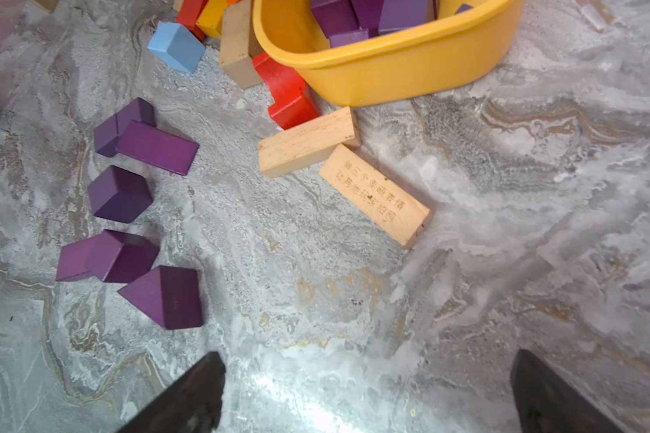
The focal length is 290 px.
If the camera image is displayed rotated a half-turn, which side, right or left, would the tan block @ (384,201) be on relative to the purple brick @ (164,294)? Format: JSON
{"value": "left"}
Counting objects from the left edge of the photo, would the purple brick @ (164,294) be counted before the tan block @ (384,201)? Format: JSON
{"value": "yes"}
